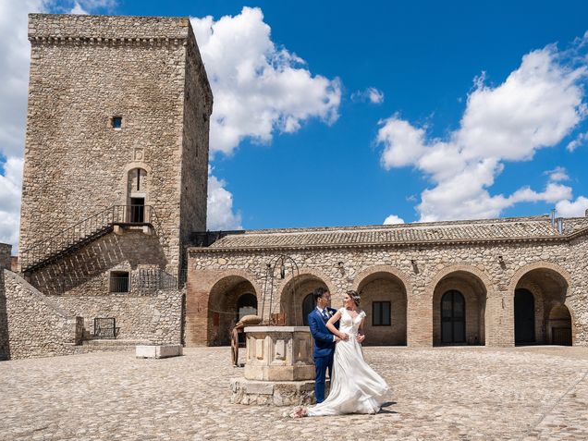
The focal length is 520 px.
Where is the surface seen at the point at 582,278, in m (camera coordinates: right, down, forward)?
(11.11, 2.24, 19.94)

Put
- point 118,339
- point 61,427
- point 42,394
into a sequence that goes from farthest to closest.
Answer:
point 118,339 → point 42,394 → point 61,427

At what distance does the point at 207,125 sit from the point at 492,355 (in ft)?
70.6

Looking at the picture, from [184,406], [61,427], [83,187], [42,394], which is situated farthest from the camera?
[83,187]

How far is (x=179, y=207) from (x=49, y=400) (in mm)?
16403

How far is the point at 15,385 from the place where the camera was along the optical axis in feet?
36.3

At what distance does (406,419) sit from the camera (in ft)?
23.1

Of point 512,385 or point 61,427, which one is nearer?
point 61,427

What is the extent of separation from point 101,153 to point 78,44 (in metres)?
5.80

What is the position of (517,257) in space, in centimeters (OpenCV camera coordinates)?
(909, 151, 2109)

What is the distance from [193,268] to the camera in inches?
929

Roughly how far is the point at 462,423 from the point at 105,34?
25823 mm

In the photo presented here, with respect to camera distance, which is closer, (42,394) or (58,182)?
(42,394)

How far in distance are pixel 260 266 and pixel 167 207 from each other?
5711 millimetres

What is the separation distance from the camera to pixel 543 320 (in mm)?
22855

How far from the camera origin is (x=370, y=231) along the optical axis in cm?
2537

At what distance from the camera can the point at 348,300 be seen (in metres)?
7.87

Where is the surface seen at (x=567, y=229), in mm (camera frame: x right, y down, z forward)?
(11769, 399, 22328)

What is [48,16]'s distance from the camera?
26385mm

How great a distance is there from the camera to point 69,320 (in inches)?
822

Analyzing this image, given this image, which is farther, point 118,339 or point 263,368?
point 118,339

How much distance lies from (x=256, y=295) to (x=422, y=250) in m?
7.60

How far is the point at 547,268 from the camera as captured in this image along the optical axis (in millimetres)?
20811
